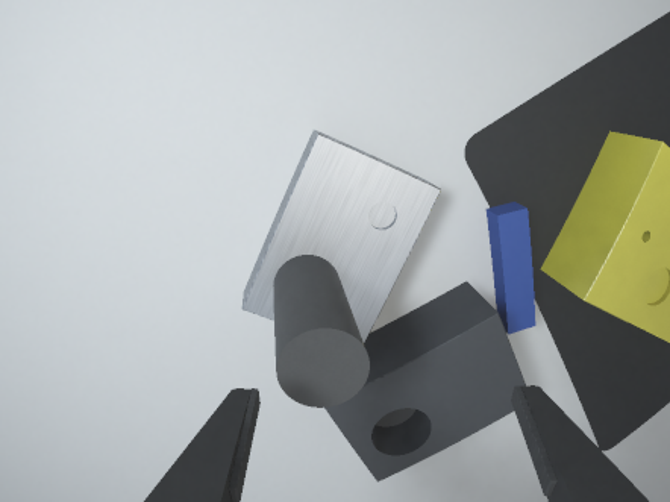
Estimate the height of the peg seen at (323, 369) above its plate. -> 3 in.
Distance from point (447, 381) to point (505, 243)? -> 3 in.
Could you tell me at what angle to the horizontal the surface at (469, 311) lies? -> 90°.
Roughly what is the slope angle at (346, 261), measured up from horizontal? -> 0°.
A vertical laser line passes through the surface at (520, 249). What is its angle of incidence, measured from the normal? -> 0°.
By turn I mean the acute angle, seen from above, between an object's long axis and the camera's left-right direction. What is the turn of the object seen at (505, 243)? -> 78°.
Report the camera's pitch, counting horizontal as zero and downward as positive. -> 70°.
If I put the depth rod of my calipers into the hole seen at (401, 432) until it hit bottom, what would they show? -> 1 in.
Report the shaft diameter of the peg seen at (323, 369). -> 1 in.
